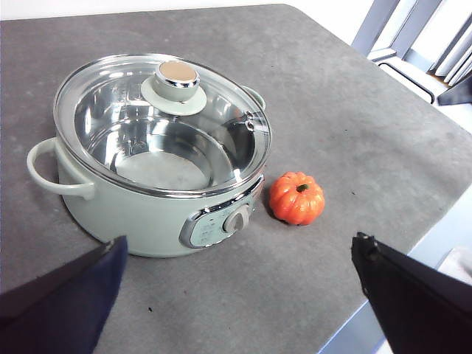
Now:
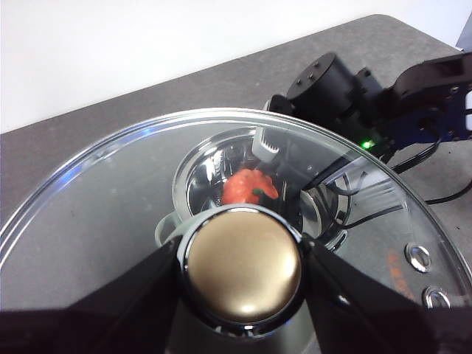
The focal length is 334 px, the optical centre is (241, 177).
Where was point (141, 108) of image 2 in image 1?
[18, 40]
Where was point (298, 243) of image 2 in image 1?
moved
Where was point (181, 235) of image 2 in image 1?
moved
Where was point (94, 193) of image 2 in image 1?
out of view
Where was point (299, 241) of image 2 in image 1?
moved
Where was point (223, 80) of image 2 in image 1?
[127, 28]
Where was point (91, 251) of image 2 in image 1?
out of view
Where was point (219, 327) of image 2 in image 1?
moved
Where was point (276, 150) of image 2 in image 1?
out of view
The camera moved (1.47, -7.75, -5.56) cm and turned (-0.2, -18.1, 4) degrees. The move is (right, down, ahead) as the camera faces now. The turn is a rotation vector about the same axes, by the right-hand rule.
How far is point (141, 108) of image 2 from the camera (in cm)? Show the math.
Same point in image 1: (18, 40)
Lens distortion: small
With the camera's turn undone = (18, 40) rotated by (0.2, 18.1, -4) degrees = (140, 68)
Parallax in y = 68 - 108 = -40 px
Pixels from centre = 68 - 177 = -109 px
Depth = (focal length * move down - pixels from centre * move ahead) / parallax = (334 * (-7.75) - (-109) * (-5.56)) / (-40) = (-2588.5 - 606.04) / (-40) = -3194.54 / (-40) = 79.9 cm
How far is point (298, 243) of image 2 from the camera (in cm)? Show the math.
Same point in image 1: it moved, so can't triangulate
Depth ≈ 11.7 cm
